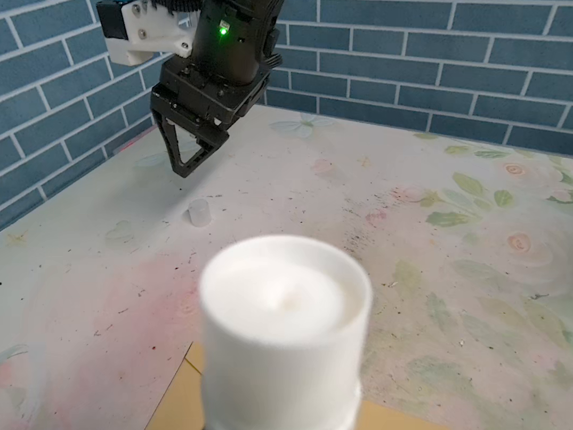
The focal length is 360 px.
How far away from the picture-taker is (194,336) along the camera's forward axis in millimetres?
342

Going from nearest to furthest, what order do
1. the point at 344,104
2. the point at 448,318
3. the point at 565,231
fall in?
the point at 448,318, the point at 565,231, the point at 344,104

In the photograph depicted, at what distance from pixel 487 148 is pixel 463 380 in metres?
0.387

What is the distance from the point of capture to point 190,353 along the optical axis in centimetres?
32.6

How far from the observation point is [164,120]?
309 millimetres

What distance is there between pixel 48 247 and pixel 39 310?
97 mm

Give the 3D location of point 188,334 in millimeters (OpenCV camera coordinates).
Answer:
(-96, 110, 343)

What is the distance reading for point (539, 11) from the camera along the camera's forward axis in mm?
517

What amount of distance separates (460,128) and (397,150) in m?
0.159

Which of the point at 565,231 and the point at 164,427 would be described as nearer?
the point at 164,427

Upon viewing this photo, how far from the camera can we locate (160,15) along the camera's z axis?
30.3 cm

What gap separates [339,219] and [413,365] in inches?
7.56

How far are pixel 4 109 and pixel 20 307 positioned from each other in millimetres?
262

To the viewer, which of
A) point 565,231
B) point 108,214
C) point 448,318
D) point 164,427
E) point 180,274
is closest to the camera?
point 164,427

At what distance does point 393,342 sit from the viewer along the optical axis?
332 mm

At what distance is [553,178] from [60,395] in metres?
0.629

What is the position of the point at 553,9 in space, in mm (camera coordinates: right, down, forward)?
(361, -259, 510)

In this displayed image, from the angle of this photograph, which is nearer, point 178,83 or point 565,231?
point 178,83

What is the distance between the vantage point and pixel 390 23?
1.980 feet

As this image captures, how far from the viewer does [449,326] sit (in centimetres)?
34.3

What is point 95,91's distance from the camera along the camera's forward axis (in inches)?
22.84

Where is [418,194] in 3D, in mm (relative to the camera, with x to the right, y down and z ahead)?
(177, -24, 492)

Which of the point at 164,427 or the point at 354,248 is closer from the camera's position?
the point at 164,427
